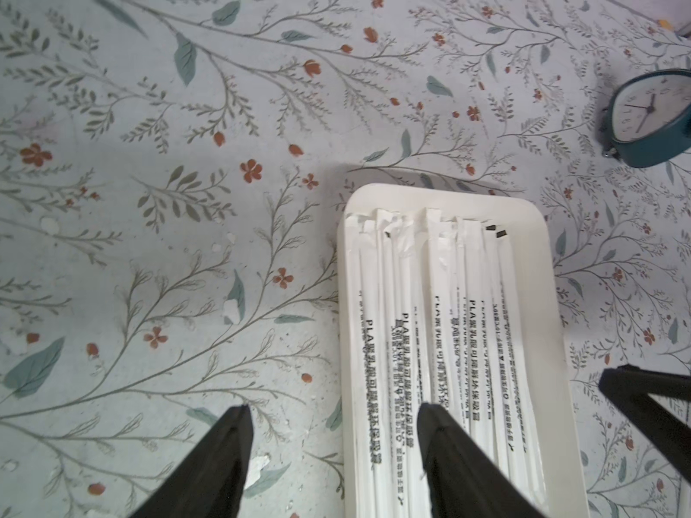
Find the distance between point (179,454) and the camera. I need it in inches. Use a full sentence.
In camera coordinates, point (179,454) has a depth of 6.9 in.
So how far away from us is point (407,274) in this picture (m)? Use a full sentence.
From where the picture was taken, point (407,274) is about 0.230 m away.
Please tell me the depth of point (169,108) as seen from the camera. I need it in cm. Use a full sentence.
In camera coordinates, point (169,108) has a depth of 20.4 cm.
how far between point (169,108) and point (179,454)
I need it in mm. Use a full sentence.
In the real scene, point (169,108) and point (179,454) are separated by 212 mm, point to point.
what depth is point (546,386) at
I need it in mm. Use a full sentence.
Relative to the camera, point (546,386) sits at a depth of 240 mm.
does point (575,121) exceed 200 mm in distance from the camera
yes
